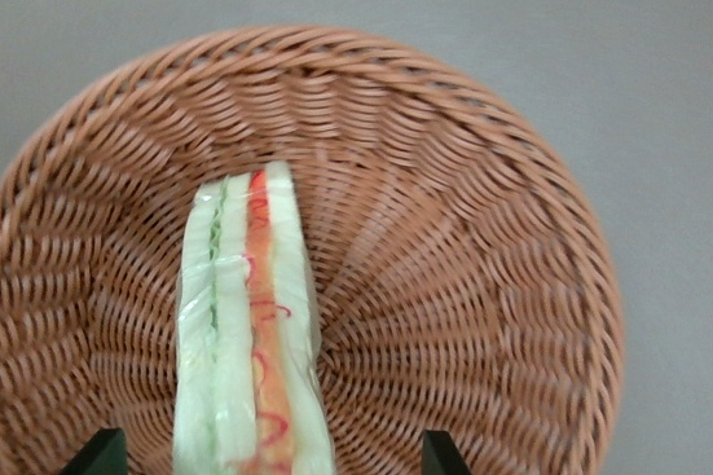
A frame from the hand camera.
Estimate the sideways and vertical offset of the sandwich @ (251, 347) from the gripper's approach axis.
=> left: 9 mm; up: 27 mm
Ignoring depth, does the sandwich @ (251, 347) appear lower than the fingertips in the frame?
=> no
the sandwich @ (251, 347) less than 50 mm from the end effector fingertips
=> yes
